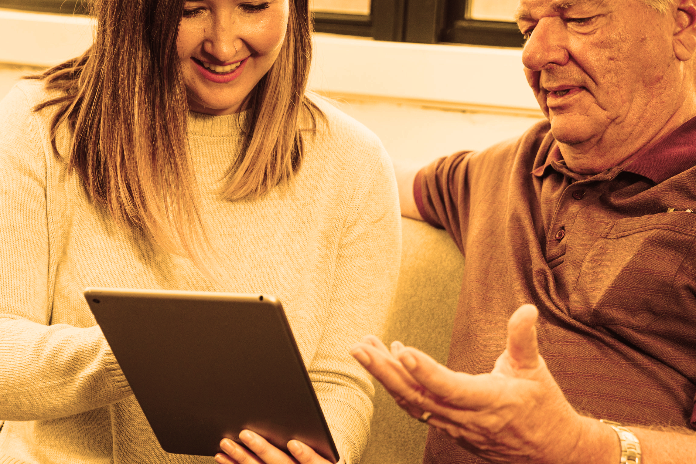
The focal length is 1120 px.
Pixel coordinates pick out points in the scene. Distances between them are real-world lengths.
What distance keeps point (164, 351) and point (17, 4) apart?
188 cm

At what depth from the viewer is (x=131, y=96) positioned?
1.35m

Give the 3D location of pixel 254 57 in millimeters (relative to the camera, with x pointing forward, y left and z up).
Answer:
(1400, 117, 218)

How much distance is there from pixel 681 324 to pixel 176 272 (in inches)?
23.4

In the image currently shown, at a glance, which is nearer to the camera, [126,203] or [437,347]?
[126,203]

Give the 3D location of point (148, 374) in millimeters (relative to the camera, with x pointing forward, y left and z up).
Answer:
(1082, 193, -138)

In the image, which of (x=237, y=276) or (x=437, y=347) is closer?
(x=237, y=276)

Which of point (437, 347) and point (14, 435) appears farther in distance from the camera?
point (437, 347)

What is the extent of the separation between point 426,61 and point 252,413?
1172mm

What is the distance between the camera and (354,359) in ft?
4.42

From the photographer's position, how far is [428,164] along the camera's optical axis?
1.80m

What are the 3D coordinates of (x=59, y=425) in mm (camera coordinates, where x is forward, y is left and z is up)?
(1348, 348, -234)

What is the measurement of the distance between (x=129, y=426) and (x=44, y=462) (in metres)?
0.11

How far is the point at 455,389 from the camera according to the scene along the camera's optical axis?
95 cm

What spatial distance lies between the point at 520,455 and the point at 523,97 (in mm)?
1171

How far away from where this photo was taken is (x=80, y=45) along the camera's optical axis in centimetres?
240

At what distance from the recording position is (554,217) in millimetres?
1392

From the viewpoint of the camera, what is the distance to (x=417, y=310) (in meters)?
1.74

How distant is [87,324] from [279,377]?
1.35ft

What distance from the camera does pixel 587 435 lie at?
1.02 m

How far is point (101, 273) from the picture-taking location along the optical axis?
1340mm
